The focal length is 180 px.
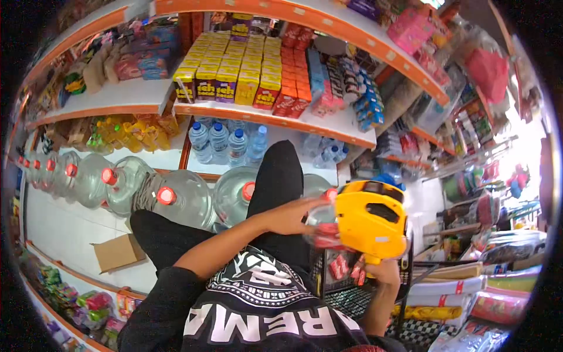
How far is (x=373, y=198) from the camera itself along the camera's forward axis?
0.777 ft

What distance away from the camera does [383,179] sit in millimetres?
1142

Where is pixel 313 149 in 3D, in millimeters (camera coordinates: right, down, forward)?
(195, -169, 1005)

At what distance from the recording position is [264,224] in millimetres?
342

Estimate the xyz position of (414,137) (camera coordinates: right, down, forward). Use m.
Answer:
(0.976, -0.299, 1.005)

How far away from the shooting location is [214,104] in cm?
59.3

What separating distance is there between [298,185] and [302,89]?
12.37 inches

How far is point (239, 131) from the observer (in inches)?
25.44

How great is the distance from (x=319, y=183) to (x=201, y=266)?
0.682 m

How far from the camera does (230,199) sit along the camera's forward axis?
2.315 feet

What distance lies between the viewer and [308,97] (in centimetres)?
53.5

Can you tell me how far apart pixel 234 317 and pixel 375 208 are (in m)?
0.258

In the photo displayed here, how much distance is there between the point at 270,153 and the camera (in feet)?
1.748

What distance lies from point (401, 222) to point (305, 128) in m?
0.514

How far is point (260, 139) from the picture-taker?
755mm

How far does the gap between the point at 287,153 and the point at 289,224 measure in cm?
25.2

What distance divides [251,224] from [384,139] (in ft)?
3.113

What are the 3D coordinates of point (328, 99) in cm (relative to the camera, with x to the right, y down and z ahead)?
(18.4, -30.0, 61.2)
